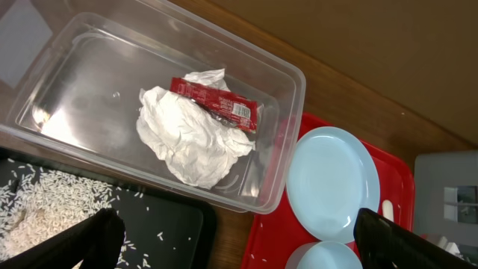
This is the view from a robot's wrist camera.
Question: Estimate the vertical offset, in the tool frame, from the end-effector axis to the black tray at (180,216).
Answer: down: 161 mm

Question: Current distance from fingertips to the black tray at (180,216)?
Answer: 243 mm

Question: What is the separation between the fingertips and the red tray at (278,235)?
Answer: 289 mm

